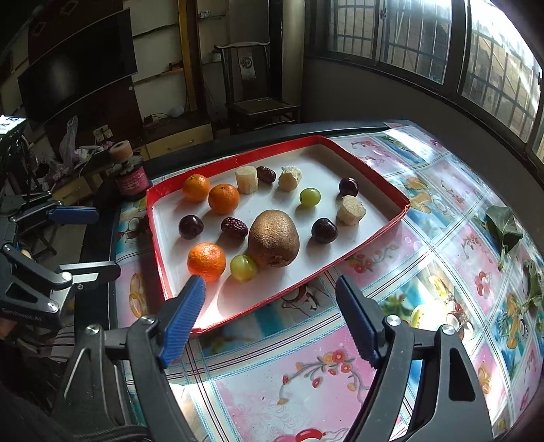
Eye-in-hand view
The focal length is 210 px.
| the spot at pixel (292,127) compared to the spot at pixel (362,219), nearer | The spot at pixel (362,219). |
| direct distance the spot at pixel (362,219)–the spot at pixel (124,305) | 294 mm. |
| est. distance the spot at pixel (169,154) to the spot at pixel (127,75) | 1701 mm. |
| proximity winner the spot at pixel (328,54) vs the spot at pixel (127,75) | The spot at pixel (127,75). |
